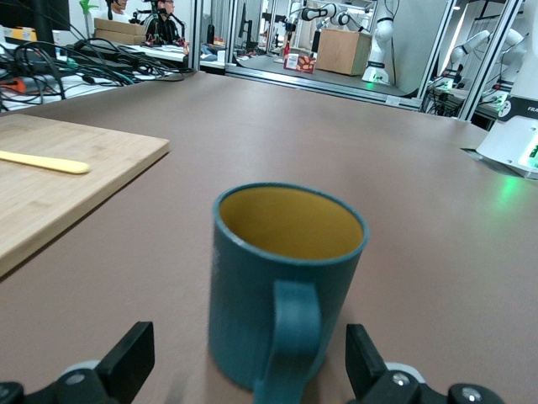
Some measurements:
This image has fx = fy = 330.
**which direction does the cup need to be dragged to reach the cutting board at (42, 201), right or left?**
Left

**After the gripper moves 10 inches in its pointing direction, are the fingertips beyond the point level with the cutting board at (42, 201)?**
Yes

